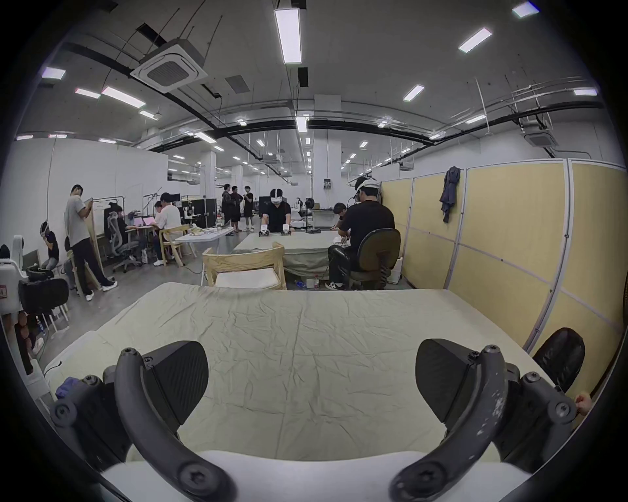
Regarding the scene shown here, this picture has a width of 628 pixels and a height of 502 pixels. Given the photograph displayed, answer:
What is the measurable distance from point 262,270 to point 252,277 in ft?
0.535

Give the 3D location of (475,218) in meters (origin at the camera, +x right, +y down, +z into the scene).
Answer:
(1.277, -0.263, 1.088)

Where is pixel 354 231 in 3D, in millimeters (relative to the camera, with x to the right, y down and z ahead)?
(334, -167, 1537)

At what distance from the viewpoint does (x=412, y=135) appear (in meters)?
5.204

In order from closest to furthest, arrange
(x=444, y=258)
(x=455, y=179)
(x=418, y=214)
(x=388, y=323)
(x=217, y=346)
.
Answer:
(x=217, y=346) < (x=388, y=323) < (x=455, y=179) < (x=444, y=258) < (x=418, y=214)

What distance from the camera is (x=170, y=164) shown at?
246.82 inches

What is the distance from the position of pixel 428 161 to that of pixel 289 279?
950.0cm

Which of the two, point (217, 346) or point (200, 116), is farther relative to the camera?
point (200, 116)

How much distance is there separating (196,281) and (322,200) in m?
5.009

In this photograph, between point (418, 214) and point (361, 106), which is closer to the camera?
point (418, 214)

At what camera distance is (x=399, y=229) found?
2.486 m

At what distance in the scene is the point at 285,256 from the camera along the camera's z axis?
1.993 metres

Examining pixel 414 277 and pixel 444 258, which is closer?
pixel 444 258

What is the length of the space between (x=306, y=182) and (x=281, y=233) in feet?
17.689

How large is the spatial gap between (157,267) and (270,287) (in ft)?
9.500

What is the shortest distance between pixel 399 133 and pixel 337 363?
7.119 metres

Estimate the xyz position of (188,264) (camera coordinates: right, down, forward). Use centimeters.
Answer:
(-223.4, 23.0, 281.2)

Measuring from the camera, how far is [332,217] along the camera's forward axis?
6420 mm

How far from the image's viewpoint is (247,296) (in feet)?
3.167

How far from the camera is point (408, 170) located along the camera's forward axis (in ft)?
28.381

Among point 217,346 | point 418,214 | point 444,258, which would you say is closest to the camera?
point 217,346

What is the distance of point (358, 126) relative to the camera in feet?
16.879

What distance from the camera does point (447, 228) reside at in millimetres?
1465
